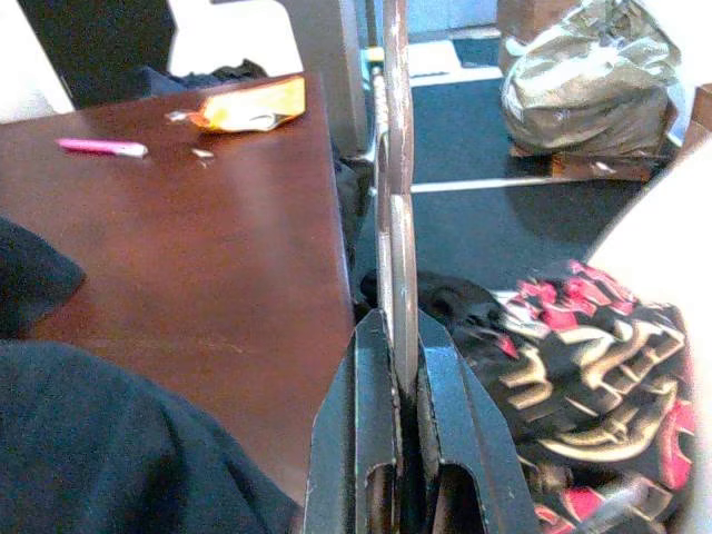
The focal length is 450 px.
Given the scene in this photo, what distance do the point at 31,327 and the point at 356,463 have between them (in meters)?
0.29

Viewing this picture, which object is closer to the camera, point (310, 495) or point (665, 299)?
point (310, 495)

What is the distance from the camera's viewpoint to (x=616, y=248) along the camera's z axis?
443 millimetres

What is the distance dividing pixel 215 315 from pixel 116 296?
77 millimetres

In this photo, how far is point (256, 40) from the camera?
93.9 centimetres

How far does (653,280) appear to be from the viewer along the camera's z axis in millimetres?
374

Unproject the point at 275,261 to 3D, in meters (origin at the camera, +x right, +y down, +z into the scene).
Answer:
(-0.053, 0.000, 0.303)

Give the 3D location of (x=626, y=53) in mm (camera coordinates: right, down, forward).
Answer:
(836, -638, 1384)

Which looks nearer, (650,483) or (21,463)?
(21,463)

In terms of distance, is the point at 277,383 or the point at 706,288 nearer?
the point at 277,383

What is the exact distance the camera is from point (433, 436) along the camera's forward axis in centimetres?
6.8

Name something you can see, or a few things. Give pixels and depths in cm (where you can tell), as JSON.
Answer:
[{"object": "red-and-black clothes", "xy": [577, 367], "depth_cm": 31.9}, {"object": "metal hanger", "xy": [396, 213]}]

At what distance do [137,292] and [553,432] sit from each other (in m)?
0.30

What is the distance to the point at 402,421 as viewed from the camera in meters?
0.08

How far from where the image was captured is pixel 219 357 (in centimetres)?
24.1

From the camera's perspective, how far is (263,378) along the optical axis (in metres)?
0.23

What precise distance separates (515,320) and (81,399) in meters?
0.34

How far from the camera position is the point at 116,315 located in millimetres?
278
